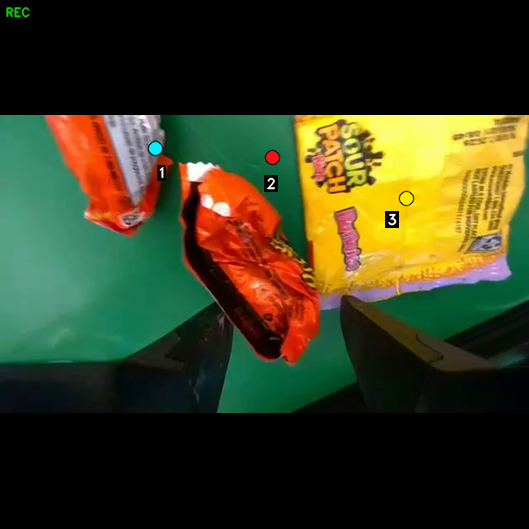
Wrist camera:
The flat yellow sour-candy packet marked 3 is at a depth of 3.6 in.
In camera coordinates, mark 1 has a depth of 3.1 in.
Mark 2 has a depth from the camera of 3.7 in.
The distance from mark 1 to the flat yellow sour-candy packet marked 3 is 3.3 in.
